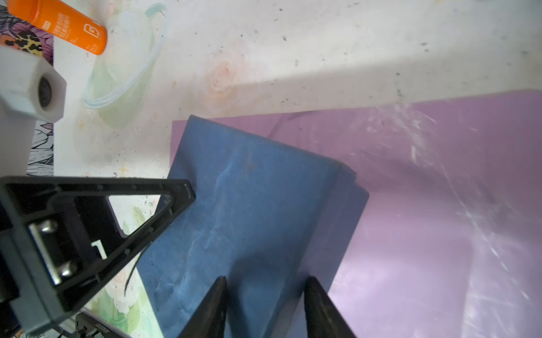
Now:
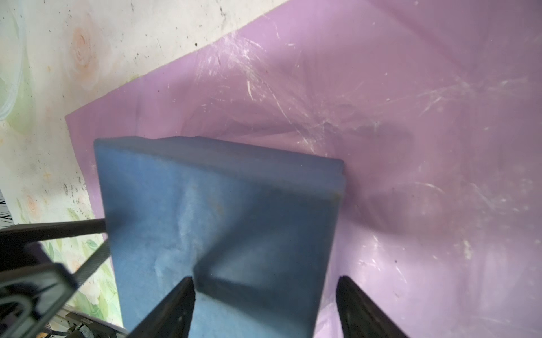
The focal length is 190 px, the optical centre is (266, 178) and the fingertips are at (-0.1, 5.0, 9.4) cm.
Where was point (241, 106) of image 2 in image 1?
[399, 165]
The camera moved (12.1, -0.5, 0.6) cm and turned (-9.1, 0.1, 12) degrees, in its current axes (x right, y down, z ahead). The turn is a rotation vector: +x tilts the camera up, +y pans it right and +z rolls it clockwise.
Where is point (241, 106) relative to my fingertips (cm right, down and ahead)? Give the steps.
Match in image 1: (399, 165)
Lens distortion: small
With the camera's turn undone = (399, 165) rotated by (9.1, -0.1, -12) degrees = (394, 106)
Disparity in x = 394 - 241 = 153 px
Pixels from centre = 394 - 266 = 128 px
Depth = (focal length * move right - pixels from centre * move ahead) / disparity = (190 * 12.1 - 128 * 0.6) / 153 = (2299 - 76.8) / 153 = 2222.2 / 153 = 14.5 cm
Right of the camera ≈ -1.9 cm
Down from the camera ≈ -5.2 cm
From the fingertips = (right, down, depth) - fingertips = (-1.9, -5.2, 14.5) - (-0.1, 5.0, 9.4) = (-1.8, -10.2, 5.1) cm
Would closing now pinch that exact spot? no
